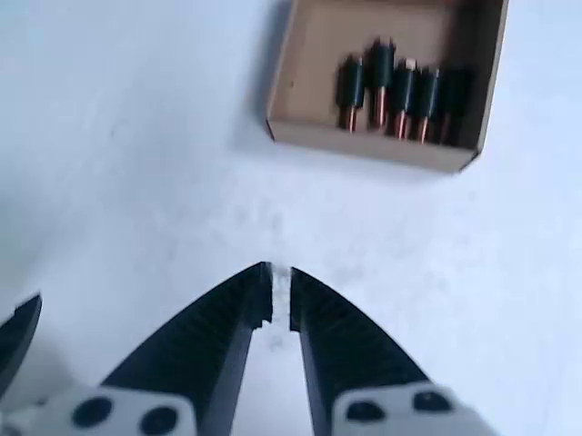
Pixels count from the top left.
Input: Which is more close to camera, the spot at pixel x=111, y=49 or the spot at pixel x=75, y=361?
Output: The spot at pixel x=75, y=361
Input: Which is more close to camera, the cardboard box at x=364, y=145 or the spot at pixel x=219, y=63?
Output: The cardboard box at x=364, y=145
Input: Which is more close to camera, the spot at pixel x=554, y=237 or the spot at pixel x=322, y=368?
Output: The spot at pixel x=322, y=368
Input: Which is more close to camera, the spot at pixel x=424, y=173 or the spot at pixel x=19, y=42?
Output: The spot at pixel x=424, y=173
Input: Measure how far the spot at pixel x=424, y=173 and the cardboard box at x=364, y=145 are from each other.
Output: ~5.8 centimetres
